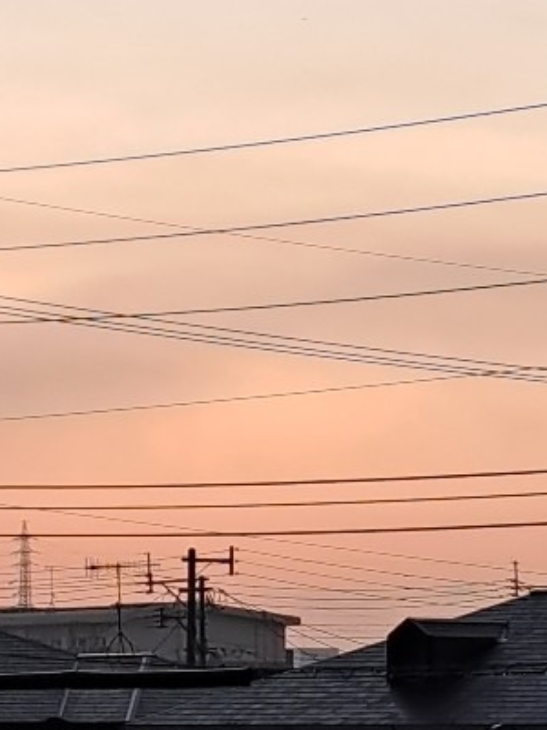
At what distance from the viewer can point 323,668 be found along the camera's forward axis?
162 ft

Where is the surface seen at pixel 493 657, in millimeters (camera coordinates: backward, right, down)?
(-47747, 4831, 6442)

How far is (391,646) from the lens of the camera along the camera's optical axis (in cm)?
4780

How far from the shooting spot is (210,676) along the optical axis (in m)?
28.5

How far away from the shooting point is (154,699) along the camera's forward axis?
170 ft

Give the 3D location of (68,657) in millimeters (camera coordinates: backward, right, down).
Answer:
(-58160, -5564, 7926)

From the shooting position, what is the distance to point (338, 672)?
49.2m

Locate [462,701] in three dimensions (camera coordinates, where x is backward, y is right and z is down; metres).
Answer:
(-46.18, 4.01, 7.16)

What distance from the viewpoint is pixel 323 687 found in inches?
1916

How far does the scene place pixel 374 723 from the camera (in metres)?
46.0

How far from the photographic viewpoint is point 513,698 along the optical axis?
45.8m

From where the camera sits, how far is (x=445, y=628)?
47795 mm
